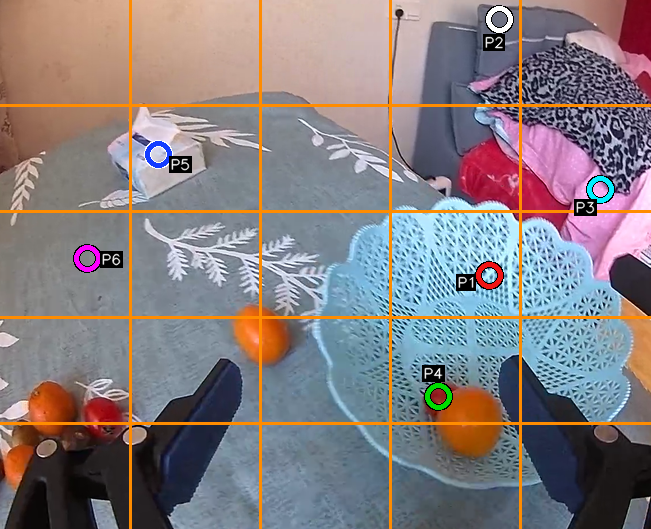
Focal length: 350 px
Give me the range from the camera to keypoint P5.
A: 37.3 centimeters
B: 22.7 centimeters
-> A
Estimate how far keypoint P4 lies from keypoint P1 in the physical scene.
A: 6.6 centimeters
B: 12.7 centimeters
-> B
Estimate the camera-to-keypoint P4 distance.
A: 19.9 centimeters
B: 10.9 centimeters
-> A
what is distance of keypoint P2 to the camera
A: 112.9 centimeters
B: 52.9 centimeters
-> A
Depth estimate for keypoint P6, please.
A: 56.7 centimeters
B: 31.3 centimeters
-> B
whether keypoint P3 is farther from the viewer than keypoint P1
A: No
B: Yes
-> B
